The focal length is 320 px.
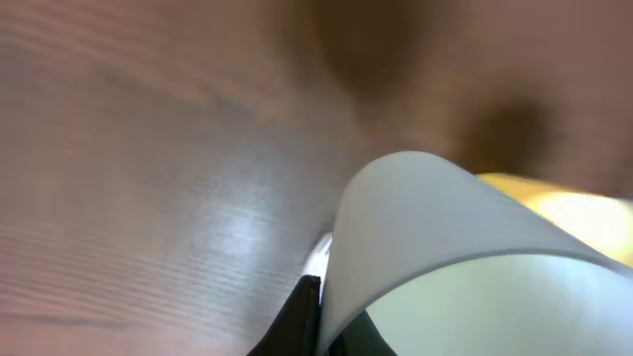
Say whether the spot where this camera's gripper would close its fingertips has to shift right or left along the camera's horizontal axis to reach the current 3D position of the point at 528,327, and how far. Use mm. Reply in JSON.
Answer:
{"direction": "right", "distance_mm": 73}

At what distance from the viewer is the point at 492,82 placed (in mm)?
228

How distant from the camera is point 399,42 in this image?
0.713 ft

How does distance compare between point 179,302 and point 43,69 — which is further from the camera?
point 179,302

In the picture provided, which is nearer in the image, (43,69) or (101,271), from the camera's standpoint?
(43,69)

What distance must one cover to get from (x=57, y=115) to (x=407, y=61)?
0.785 ft

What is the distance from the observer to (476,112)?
0.233 m

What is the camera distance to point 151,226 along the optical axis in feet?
0.771

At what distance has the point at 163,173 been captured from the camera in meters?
0.227

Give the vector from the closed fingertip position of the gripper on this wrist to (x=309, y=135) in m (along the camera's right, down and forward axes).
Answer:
(-0.006, -0.064, 0.133)

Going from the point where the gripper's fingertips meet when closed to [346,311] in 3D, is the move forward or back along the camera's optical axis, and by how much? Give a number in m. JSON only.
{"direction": "back", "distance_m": 0.028}

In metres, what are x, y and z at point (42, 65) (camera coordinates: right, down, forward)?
(-0.179, -0.073, 0.205)

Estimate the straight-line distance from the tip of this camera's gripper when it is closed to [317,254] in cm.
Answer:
15.4

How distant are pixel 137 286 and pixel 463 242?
0.832ft

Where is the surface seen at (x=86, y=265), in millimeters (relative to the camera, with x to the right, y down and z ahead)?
(-174, 65, 238)

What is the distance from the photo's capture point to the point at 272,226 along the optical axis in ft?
0.793

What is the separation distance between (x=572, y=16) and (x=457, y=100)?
3.79 inches

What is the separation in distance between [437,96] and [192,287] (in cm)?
23.3

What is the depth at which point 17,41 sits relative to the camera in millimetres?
201

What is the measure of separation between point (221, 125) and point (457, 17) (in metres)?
0.177

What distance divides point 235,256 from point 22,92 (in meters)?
0.178

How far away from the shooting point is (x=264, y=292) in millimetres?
254

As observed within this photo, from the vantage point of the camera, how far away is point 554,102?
23.5 cm

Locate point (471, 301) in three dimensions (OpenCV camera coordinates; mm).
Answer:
(57, 46, 120)

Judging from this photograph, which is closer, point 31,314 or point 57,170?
point 57,170
